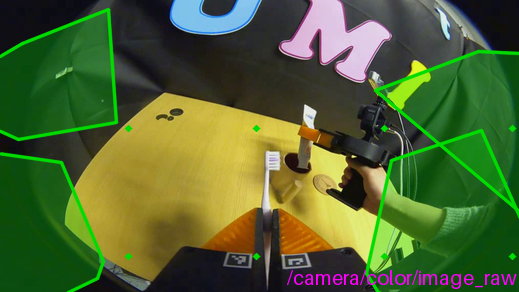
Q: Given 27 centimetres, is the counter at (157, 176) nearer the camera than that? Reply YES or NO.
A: NO
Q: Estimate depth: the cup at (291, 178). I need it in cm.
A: 36.2 centimetres
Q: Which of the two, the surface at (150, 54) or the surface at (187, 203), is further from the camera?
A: the surface at (150, 54)
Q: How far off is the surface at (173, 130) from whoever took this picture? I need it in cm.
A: 47.5 centimetres
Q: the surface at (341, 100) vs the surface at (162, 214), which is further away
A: the surface at (341, 100)
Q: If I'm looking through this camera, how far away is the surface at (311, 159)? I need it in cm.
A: 55.8 centimetres
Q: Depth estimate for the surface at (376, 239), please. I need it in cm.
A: 32.8 centimetres
